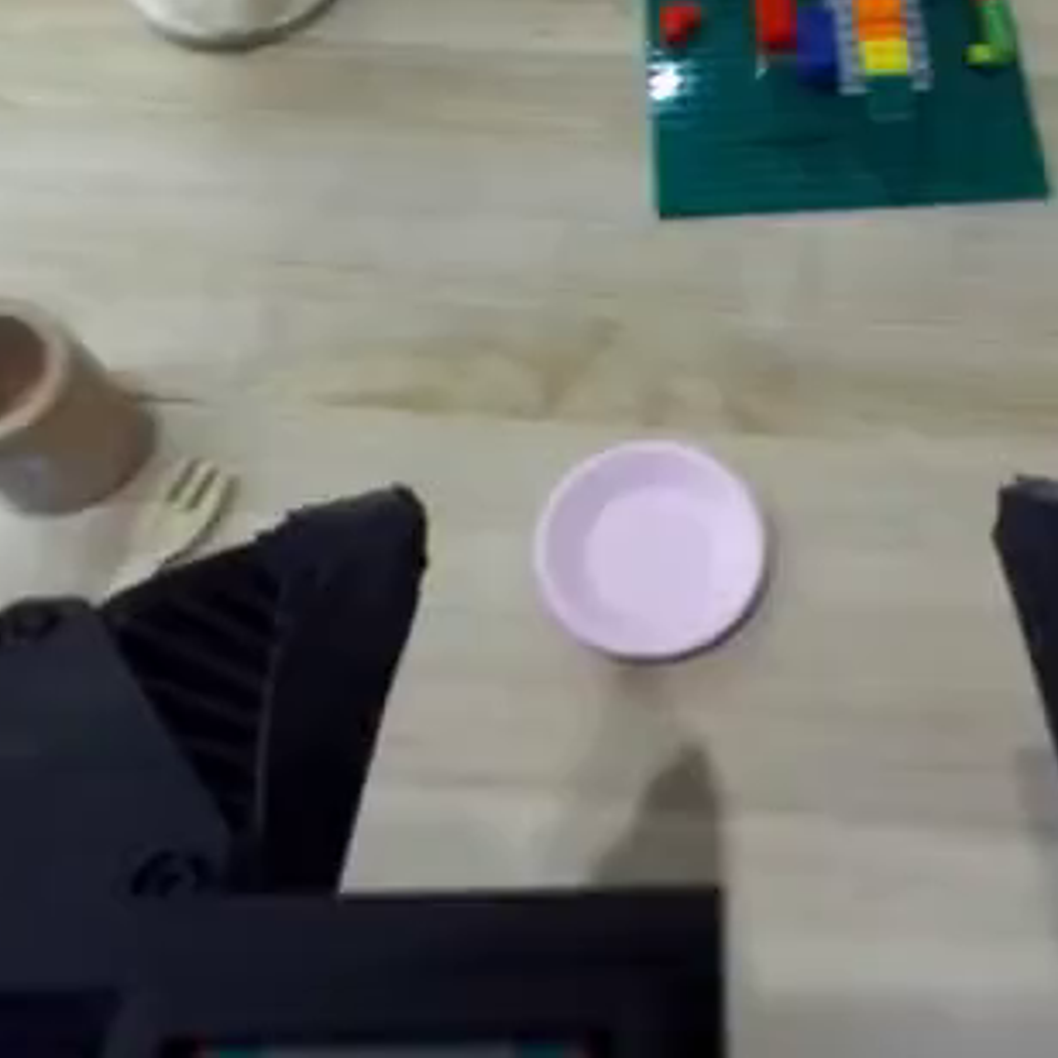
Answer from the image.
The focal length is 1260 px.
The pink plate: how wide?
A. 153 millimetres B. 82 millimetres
B. 82 millimetres
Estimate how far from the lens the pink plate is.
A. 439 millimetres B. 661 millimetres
A. 439 millimetres
